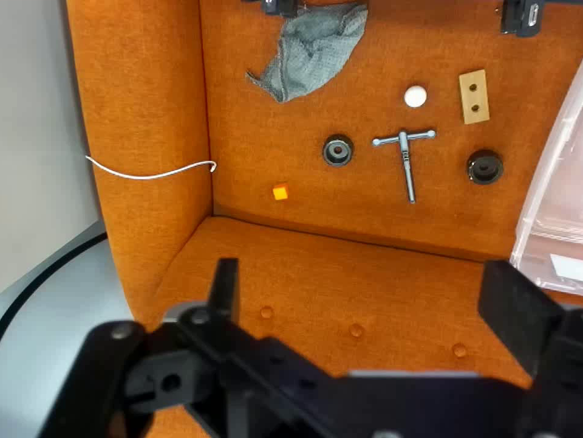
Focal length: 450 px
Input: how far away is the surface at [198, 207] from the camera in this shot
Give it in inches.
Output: Around 39.5 inches
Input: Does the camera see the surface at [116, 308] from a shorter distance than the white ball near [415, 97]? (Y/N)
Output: N
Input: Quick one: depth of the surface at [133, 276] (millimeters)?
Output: Around 1021 millimeters
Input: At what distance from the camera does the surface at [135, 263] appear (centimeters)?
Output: Around 99.9 centimeters
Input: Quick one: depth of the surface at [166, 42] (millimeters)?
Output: Around 786 millimeters
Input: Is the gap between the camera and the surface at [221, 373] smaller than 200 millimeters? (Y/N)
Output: Y
